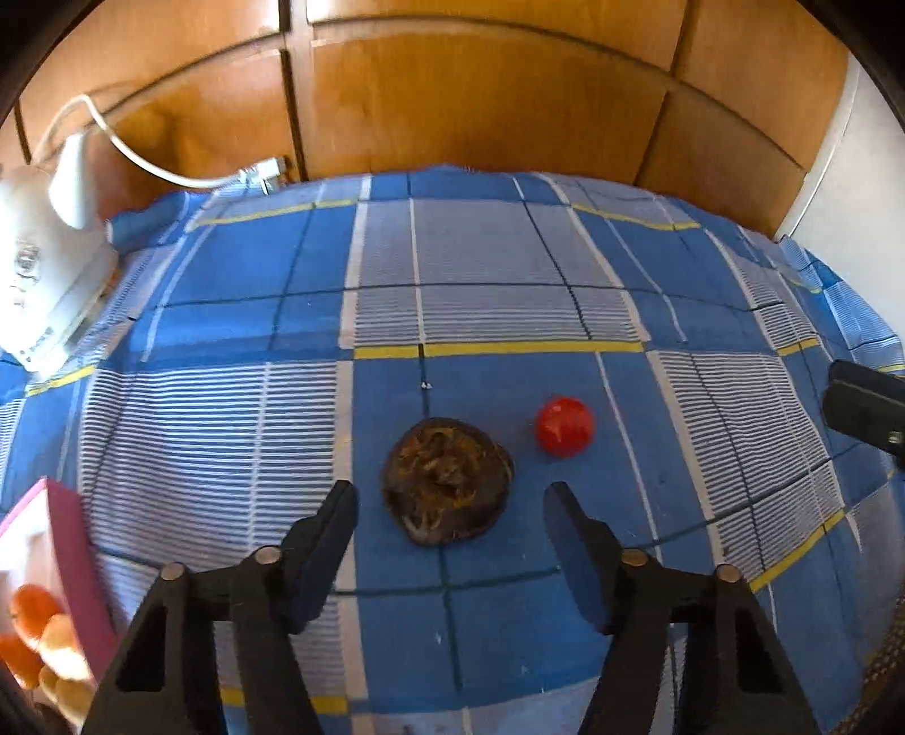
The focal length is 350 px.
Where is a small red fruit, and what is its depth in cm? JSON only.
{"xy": [564, 424], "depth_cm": 13.7}
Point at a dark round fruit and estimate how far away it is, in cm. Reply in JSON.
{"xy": [447, 475], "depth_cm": 11.8}
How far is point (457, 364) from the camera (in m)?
0.170
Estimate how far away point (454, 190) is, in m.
0.260
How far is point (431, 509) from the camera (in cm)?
11.3
